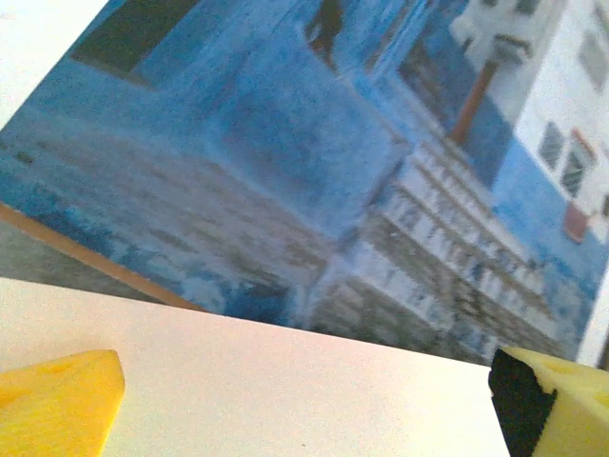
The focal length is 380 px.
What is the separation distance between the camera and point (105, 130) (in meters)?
0.097

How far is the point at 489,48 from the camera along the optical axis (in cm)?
16.2

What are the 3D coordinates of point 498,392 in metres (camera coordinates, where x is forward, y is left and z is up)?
(0.090, -0.048, -0.039)

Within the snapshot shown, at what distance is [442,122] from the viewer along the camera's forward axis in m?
0.151

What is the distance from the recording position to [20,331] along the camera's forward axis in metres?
0.091

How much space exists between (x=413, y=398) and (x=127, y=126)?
0.142m

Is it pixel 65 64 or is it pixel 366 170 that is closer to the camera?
pixel 65 64

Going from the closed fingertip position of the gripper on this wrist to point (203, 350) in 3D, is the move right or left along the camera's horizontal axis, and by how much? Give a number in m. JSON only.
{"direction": "left", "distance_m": 0.030}

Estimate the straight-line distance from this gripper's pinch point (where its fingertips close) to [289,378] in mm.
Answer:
35

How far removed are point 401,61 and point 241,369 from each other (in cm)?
12.3

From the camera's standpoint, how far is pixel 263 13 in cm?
11.5

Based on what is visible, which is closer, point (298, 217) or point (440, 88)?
point (298, 217)

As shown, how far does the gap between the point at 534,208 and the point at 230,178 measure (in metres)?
0.152

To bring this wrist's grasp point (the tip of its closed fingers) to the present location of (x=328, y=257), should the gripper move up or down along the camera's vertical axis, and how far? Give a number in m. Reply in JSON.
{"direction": "up", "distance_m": 0.025}

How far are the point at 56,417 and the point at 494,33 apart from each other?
0.665 ft

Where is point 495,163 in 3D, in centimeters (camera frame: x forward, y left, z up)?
(16.7, -8.8, 3.0)

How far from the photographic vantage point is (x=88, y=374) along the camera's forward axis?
0.082 metres

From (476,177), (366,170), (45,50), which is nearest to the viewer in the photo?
(45,50)

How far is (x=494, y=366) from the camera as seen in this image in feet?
0.298

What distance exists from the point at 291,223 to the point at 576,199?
0.169 metres

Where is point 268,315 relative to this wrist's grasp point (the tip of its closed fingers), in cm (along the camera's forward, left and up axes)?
(2.7, 1.1, 0.7)

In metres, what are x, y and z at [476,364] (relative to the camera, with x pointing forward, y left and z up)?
(0.167, -0.079, -0.060)

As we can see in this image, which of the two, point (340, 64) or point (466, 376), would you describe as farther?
point (466, 376)

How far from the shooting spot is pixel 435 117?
0.149 metres

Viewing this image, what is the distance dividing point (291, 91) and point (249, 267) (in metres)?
0.057

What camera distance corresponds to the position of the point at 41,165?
0.091 meters

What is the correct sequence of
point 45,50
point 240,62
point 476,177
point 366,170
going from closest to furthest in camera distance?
point 45,50 < point 240,62 < point 366,170 < point 476,177
